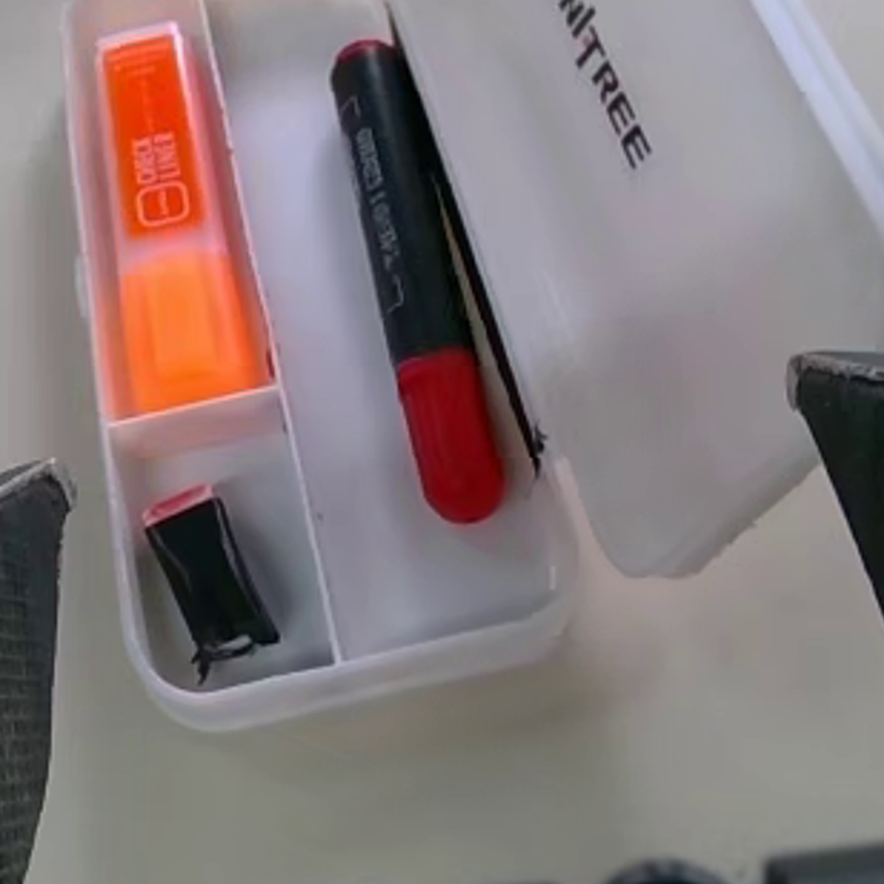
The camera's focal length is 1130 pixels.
1. Does nudging the red marker at <379, 110> on its right side, as the camera sees it, move it farther or closer, relative to the small dark logo at <582, 18>?
farther
2. Pushing the orange marker at <187, 333> in a straight line until it touches the red marker at <379, 110>: which way does the orange marker at <187, 333> travel in the camera's view, left or right?
right
3. Suppose the small dark logo at <582, 18> is to be moved into the orange marker at <187, 333>'s column of the photo. Is the needed shift toward the right?
no
